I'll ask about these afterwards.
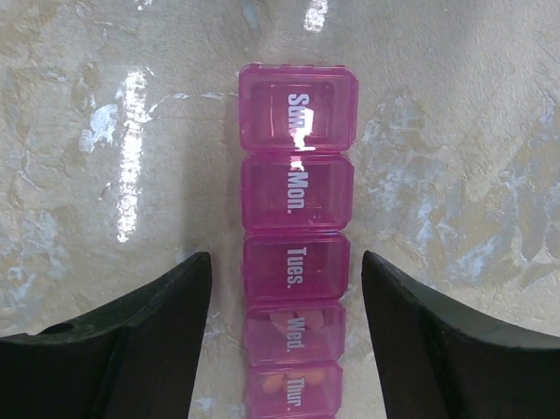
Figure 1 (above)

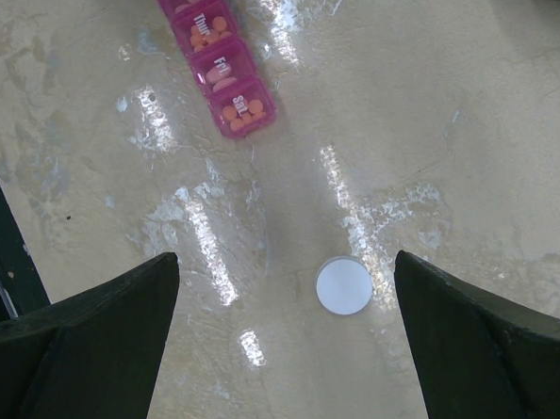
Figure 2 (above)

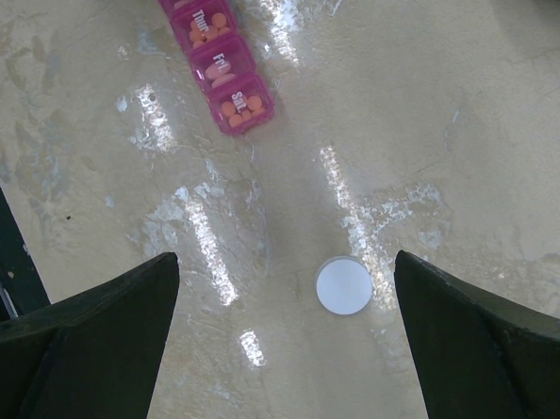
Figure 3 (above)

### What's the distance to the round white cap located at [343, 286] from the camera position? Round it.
Around 25 centimeters.

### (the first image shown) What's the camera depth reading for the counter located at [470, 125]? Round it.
Around 15 centimeters.

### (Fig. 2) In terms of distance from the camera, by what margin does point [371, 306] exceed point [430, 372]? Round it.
Around 15 centimeters.

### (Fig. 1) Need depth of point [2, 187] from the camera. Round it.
Around 14 centimeters.

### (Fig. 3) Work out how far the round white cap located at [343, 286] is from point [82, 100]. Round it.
Around 23 centimeters.

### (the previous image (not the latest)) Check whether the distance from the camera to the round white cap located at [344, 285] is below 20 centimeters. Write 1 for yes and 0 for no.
0

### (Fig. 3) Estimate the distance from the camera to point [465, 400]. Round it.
Around 9 centimeters.

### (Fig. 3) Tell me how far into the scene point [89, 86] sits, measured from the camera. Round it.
Around 27 centimeters.

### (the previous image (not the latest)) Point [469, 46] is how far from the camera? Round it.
Around 26 centimeters.

